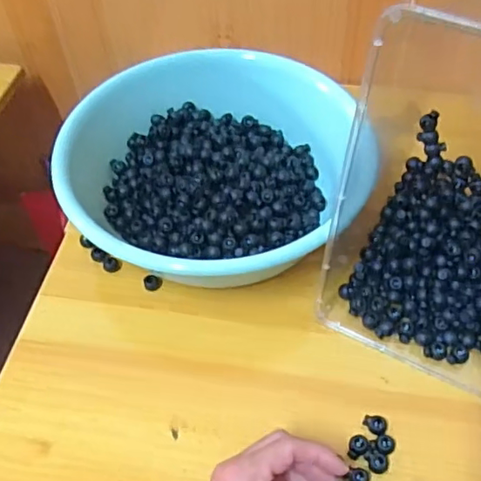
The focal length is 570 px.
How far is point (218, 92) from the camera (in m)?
0.544
